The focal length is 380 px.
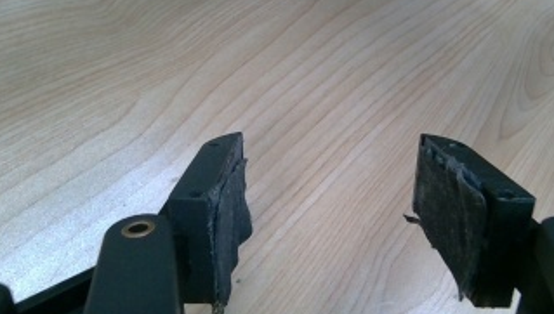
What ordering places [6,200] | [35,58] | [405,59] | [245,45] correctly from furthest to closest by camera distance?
[405,59] > [245,45] > [35,58] > [6,200]

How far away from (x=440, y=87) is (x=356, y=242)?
107mm

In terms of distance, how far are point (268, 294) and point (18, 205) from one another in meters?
0.089

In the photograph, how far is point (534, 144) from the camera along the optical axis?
0.685 ft

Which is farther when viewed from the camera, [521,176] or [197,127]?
[521,176]

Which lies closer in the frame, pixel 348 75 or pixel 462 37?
pixel 348 75

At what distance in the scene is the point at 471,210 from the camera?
0.076 m

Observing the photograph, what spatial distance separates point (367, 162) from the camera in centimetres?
17.2

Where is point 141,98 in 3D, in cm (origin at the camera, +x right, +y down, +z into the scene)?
(-5.4, -2.4, 15.4)

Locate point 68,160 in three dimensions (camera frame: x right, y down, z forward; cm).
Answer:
(-7.4, 0.1, 13.7)

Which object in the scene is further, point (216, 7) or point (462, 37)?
point (462, 37)

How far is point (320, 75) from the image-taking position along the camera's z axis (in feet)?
0.607

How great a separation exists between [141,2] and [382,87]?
0.123 m

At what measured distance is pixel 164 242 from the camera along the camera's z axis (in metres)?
0.068

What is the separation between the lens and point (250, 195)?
0.493ft

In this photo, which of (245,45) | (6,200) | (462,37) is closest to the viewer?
(6,200)

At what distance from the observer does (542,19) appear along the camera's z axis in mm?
264

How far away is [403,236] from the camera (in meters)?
0.162

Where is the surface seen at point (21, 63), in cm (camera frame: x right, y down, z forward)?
(-9.7, -3.6, 14.6)

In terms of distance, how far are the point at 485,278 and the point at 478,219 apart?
0.013 m

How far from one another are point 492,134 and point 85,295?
0.206 m

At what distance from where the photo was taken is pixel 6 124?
136 millimetres

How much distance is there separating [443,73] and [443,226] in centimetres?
14.8
